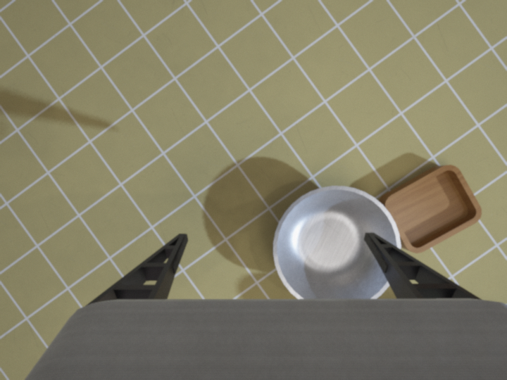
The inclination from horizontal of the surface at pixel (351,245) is 0°.
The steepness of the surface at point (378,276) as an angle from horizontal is 59°.
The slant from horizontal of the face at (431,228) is 0°.
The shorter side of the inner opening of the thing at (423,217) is 2in.
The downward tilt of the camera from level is 89°.
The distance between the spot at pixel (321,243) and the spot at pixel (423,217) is 4in.
